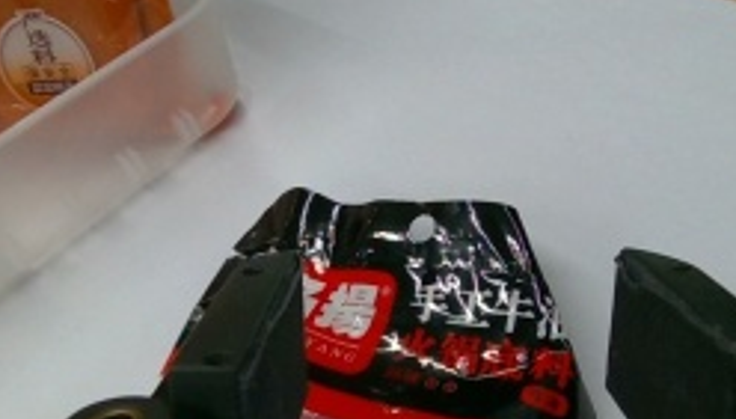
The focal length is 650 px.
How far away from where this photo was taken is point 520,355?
0.148 m

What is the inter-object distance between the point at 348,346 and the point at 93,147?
12.4cm

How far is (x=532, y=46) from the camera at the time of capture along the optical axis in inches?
10.19

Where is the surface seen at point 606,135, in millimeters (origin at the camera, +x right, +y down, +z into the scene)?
(81, -25, 217)

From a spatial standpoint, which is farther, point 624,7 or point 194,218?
point 624,7

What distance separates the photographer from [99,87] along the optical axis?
21.7 centimetres

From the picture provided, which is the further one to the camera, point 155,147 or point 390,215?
point 155,147

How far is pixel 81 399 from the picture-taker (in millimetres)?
196

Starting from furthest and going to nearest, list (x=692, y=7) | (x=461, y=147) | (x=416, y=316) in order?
1. (x=692, y=7)
2. (x=461, y=147)
3. (x=416, y=316)

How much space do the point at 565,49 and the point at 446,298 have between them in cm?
13.8

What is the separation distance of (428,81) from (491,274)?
0.393 feet

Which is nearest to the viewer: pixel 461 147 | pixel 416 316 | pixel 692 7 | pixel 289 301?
pixel 289 301

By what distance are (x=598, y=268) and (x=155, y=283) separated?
0.144m

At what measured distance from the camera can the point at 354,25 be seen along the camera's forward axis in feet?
0.979

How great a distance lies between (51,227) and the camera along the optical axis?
0.232 m

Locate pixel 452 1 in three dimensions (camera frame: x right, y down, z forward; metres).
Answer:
(0.038, -0.093, 0.294)

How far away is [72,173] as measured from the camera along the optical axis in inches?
8.94

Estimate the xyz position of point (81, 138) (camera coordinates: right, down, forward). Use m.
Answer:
(-0.096, -0.023, 0.223)

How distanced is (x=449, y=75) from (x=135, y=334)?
151 millimetres

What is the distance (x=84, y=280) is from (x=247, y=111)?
3.66 inches

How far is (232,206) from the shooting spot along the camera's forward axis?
23.7 cm

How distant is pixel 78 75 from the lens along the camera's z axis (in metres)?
0.244

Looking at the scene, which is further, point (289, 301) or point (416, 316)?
point (416, 316)
